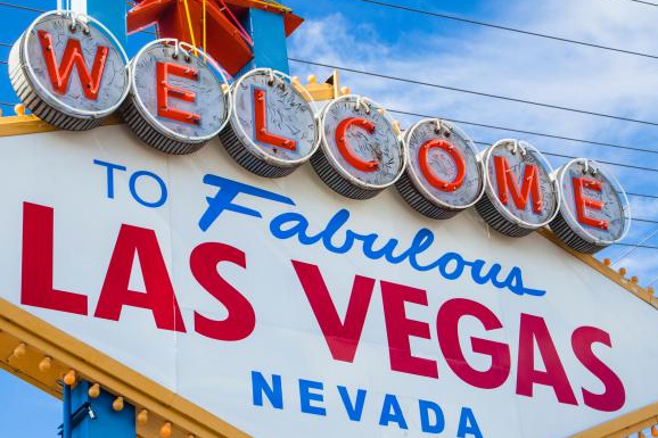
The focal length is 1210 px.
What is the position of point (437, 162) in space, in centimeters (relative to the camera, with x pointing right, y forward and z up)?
(129, 1437, 67)

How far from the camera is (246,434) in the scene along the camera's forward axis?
11214 mm

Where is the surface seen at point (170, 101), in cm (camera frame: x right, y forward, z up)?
(-163, 1235, 120)

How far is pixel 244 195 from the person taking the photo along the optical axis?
12762 millimetres

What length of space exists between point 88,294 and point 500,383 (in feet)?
16.3

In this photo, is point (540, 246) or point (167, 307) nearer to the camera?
point (167, 307)

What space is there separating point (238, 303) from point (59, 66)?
2.90 meters

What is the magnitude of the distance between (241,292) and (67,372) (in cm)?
218

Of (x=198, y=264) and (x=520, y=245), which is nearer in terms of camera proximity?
(x=198, y=264)

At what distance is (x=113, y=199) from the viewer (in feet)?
38.4

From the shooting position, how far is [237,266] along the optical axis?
12223 millimetres

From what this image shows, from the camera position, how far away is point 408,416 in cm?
1251

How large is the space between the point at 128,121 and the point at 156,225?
44.9 inches

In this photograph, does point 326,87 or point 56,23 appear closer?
point 56,23

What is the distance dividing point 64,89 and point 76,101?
0.55 feet

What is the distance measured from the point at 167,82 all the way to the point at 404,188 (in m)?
3.23

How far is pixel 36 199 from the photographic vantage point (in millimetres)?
11188

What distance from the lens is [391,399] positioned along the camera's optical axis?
12.5 metres

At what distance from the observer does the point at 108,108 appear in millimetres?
11761

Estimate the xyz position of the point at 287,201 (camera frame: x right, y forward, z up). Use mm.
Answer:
(-451, 13112, 186)

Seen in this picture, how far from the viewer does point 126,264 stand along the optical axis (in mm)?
11403
